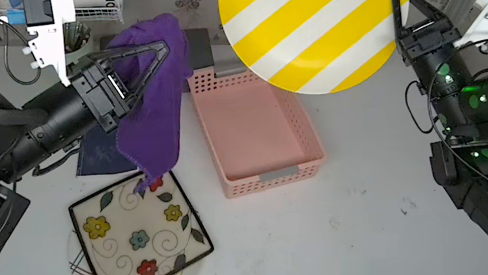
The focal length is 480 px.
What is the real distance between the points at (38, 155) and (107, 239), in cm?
48.8
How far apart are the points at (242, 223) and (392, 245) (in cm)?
29.0
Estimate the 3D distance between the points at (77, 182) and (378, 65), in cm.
64.0
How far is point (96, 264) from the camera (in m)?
0.848
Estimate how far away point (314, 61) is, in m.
0.636
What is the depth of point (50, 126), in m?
0.449
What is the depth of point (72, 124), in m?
0.455
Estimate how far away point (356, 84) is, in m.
0.631
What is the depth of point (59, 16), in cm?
44.7
